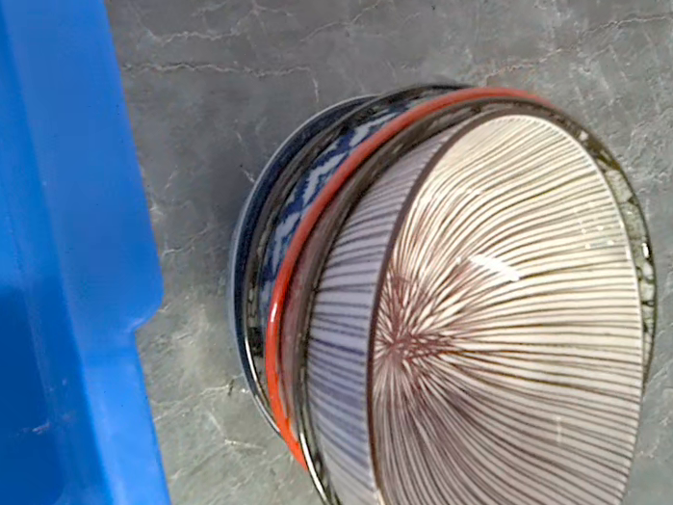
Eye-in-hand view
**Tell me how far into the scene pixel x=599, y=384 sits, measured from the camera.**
7.9in

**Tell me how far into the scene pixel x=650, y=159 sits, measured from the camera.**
14.4in

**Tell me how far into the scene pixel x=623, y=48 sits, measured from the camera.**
13.8in

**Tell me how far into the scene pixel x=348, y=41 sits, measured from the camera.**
10.6in

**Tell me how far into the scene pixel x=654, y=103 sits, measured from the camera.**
14.4in

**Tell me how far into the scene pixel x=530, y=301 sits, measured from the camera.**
8.3in

